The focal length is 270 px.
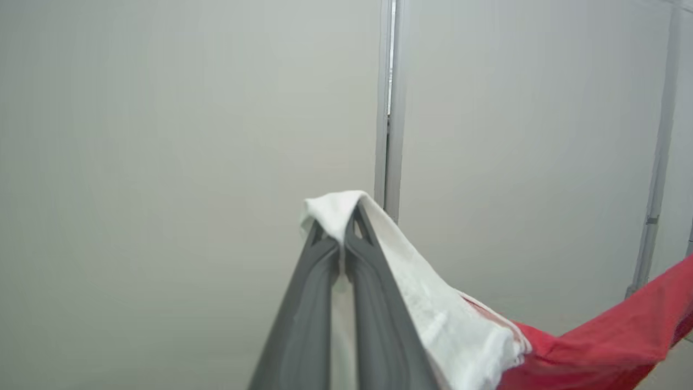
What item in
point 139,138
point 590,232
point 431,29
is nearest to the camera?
point 139,138

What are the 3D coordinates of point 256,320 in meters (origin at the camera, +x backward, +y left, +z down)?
(-0.701, 0.232, 0.325)

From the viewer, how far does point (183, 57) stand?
0.58 metres

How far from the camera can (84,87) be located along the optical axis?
21.59 inches

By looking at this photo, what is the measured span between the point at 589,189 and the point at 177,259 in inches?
49.44

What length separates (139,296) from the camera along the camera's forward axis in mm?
631

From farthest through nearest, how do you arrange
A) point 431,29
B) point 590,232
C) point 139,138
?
point 590,232 → point 431,29 → point 139,138

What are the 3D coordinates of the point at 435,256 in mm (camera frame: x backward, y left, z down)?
(-798, -264, 181)

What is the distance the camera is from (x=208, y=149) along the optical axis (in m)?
0.62

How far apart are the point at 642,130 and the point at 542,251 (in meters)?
0.58

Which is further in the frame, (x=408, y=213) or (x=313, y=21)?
(x=408, y=213)

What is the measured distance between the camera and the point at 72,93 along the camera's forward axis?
1.787ft

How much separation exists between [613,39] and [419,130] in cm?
74.1

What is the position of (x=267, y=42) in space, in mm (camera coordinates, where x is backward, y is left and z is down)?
(-616, 186, -358)

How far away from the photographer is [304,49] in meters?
0.64

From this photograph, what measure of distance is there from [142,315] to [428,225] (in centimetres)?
76.8

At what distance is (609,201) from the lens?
0.90 meters

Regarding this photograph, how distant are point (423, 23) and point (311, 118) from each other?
38.6cm

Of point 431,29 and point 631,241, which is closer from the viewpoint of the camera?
point 431,29

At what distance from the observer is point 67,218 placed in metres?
0.58

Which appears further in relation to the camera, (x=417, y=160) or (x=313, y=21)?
(x=417, y=160)

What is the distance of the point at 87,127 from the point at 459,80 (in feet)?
2.98

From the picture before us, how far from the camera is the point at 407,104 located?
71.0 cm
